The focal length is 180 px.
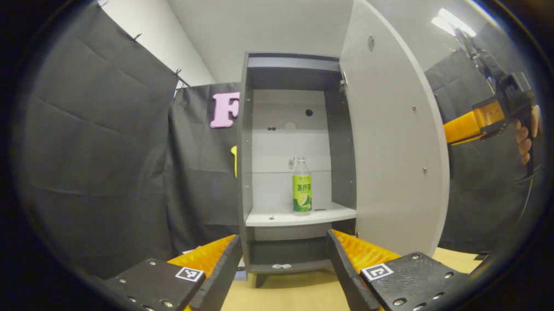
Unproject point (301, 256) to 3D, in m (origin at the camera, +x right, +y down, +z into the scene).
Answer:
(0.089, 0.431, 0.547)

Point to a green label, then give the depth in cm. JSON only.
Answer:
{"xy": [302, 186], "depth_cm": 55.4}

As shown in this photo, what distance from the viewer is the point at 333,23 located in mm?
1558

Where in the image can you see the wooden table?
(291, 304)

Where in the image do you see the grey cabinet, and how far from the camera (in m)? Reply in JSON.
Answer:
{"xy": [258, 162], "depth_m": 0.788}

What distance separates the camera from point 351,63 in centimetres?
48.1

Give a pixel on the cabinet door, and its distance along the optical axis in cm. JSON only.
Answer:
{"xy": [394, 152], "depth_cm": 33.2}

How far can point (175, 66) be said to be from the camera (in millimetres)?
1601

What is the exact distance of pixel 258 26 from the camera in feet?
5.544

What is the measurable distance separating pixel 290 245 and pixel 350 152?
19.69 inches

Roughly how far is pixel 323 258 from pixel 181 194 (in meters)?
0.943

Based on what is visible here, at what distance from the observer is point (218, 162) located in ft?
3.618

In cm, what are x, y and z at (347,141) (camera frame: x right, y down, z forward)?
(26.0, -5.6, 60.0)

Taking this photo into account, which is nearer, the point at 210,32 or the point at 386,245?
the point at 386,245

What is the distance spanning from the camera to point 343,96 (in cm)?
60.4

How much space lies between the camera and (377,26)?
276 mm

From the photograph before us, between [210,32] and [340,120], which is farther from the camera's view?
[210,32]

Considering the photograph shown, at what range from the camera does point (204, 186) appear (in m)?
1.039

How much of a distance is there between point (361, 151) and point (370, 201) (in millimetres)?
174

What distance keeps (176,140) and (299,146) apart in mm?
866

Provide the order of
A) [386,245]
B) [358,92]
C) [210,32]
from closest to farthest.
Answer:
1. [386,245]
2. [358,92]
3. [210,32]
